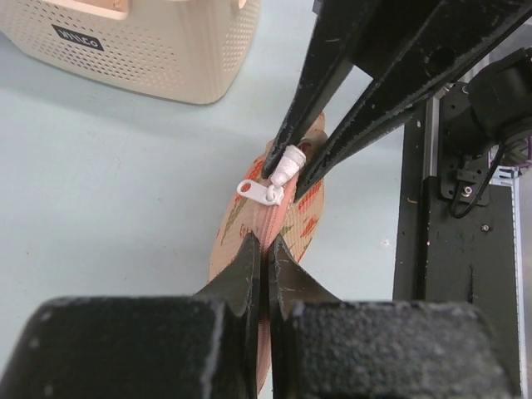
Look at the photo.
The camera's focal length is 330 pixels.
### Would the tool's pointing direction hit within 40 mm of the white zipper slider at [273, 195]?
yes

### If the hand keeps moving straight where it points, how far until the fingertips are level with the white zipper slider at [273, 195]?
~0.7 cm

